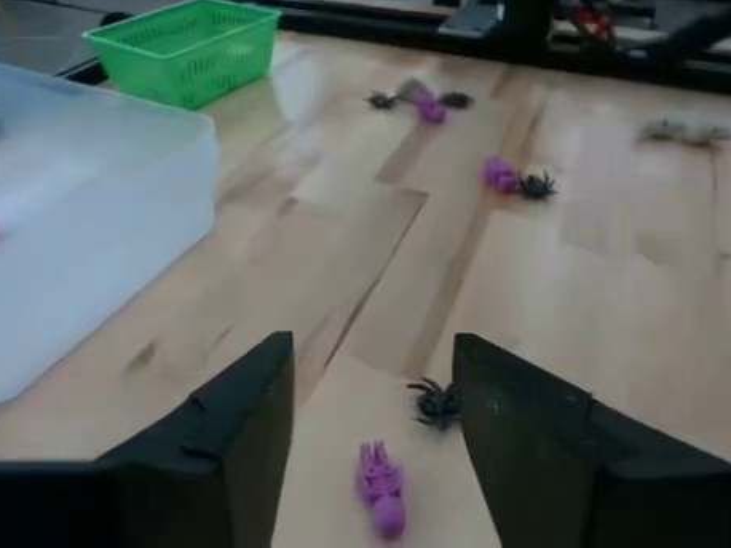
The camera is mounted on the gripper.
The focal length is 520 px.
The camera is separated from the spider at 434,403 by 227 millimetres.
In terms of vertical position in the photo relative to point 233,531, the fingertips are further up.
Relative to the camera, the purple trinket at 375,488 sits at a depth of 190 millimetres.
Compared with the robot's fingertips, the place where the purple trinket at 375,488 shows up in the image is lower.
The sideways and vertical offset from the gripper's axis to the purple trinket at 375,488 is 7 millimetres right and 86 millimetres down.
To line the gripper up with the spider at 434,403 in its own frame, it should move 36 millimetres right and 79 millimetres down.
